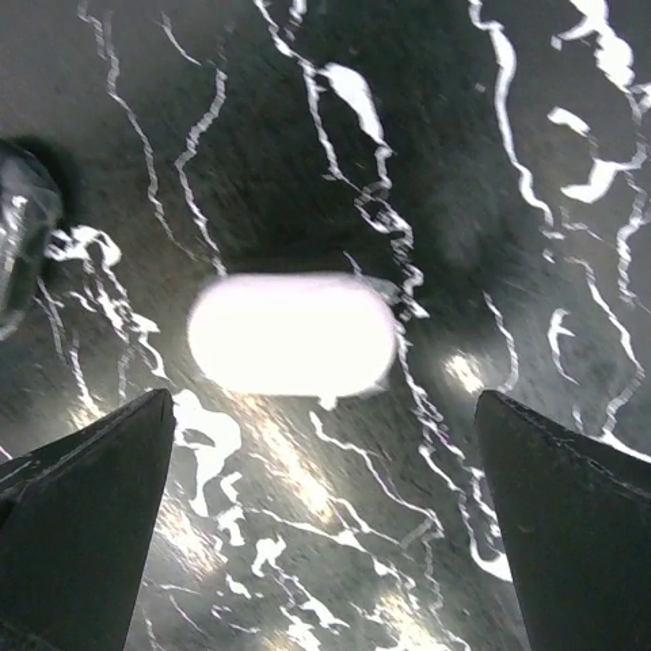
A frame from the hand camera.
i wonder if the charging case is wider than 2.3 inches Nope.
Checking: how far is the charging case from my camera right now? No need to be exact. The camera is 7 inches from the charging case.
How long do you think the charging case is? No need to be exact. 3 inches or so.
